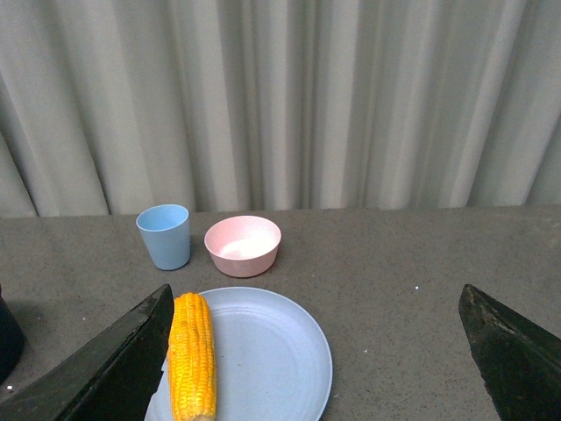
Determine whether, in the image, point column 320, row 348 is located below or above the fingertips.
below

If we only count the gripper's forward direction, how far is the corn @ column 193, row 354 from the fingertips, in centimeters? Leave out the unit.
15.8

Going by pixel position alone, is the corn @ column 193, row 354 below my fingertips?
yes

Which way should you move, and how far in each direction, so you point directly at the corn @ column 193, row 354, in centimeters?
left by 9.7, down by 22.9

